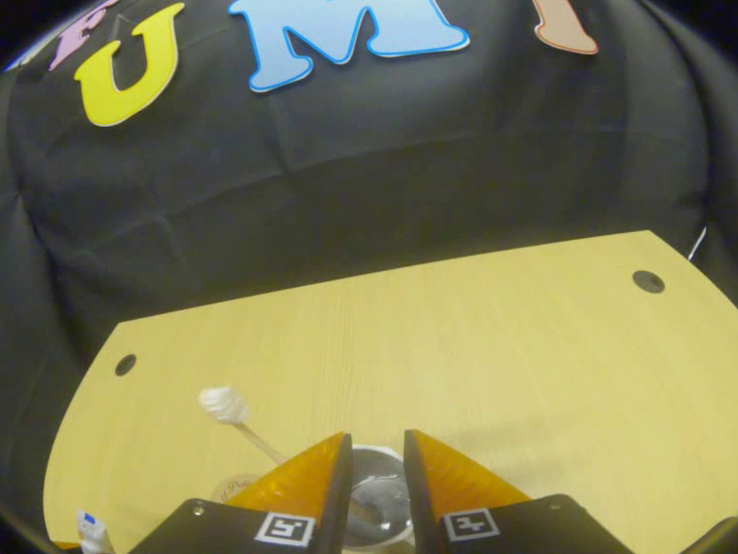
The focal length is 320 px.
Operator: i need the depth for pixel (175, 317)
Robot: Around 499 mm.
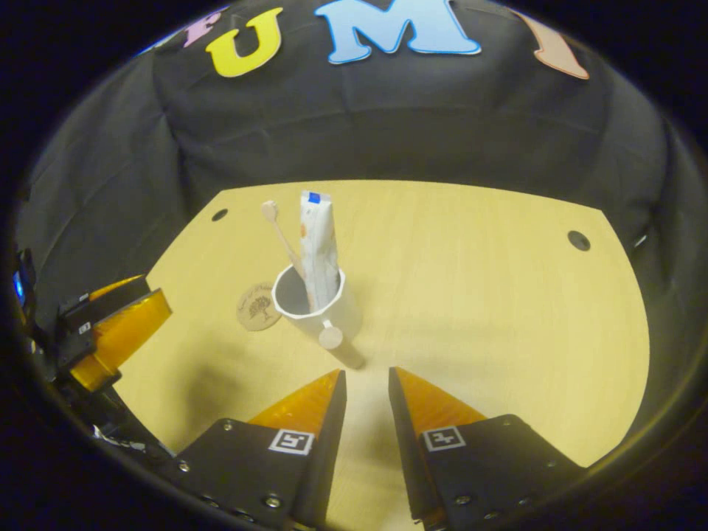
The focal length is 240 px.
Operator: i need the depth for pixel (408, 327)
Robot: Around 292 mm.
